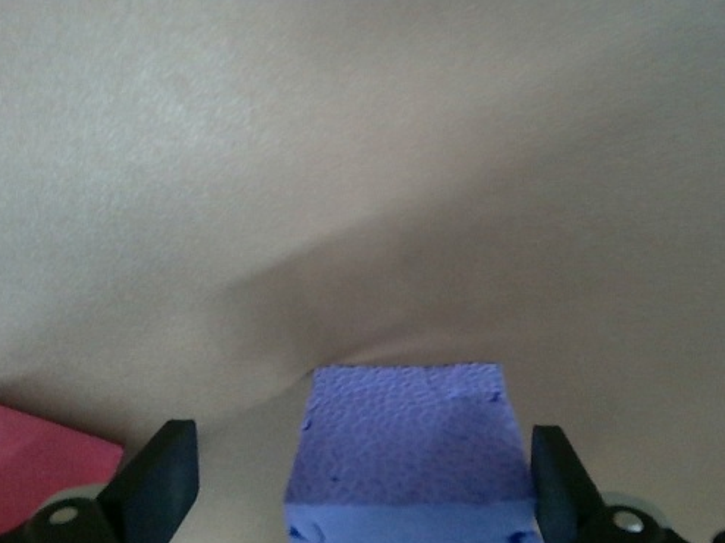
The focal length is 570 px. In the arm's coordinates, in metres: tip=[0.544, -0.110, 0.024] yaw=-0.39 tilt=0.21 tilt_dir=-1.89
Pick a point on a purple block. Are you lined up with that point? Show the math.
Purple block: pixel (411, 490)
Where the gripper would land: (365, 454)
Gap right in the image ≈ 0.012 m
Gap up in the image ≈ 0.009 m (measured in the arm's xy plane; from this camera angle, the point appears below the landing spot)
Image right, in the arm's axes = (cos(yaw), sin(yaw)) = (cos(-0.39), sin(-0.39)) = (0.925, -0.380)
Image up, in the arm's axes = (-sin(yaw), cos(yaw)) = (0.380, 0.925)
Move = gap right · image right + gap up · image up = 0.012 · (0.925, -0.380) + 0.009 · (0.380, 0.925) = (0.015, 0.004) m
Target = tip + move = (0.544, -0.110) + (0.015, 0.004) = (0.559, -0.106) m
Distance to move = √(0.015² + 0.004²) = 0.016 m
Lined up (within 0.02 m)? 0.016 < 0.02, so yes
